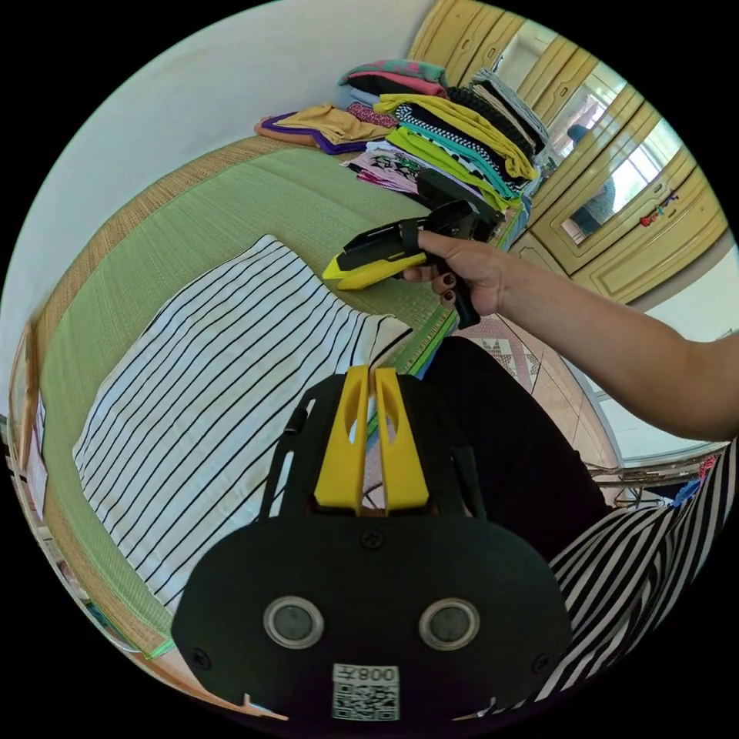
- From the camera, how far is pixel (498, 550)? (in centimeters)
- 4.3 cm.
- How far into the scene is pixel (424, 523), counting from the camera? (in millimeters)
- 51 mm.
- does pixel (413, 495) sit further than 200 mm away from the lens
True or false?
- False.
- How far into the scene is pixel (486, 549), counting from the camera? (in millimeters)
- 43 mm.
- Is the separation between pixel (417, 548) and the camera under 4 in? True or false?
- True.
